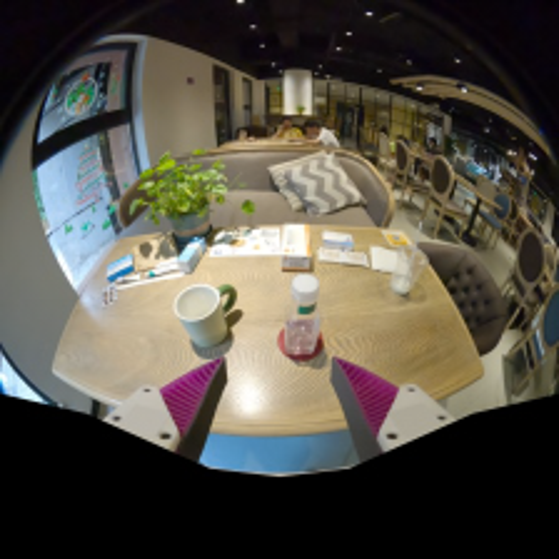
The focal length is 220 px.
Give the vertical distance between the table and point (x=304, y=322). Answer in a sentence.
Point (x=304, y=322) is 10.7 centimeters above the table.

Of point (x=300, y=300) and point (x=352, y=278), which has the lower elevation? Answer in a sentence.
The one that's lower is point (x=352, y=278).

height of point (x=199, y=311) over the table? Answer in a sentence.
Relative to the table, the height of point (x=199, y=311) is 4.7 centimeters.

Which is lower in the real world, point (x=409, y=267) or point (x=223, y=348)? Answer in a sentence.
Of point (x=409, y=267) and point (x=223, y=348), point (x=223, y=348) is lower.

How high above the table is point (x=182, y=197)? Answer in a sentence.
Measured up from the table, point (x=182, y=197) is at 17.3 centimeters.

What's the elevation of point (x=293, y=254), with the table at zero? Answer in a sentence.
Measured up from the table, point (x=293, y=254) is at 5.1 centimeters.

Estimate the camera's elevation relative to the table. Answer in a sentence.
The camera is 37.5 centimeters above the table.

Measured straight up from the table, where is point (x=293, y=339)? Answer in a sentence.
Measured up from the table, point (x=293, y=339) is at 5.9 centimeters.

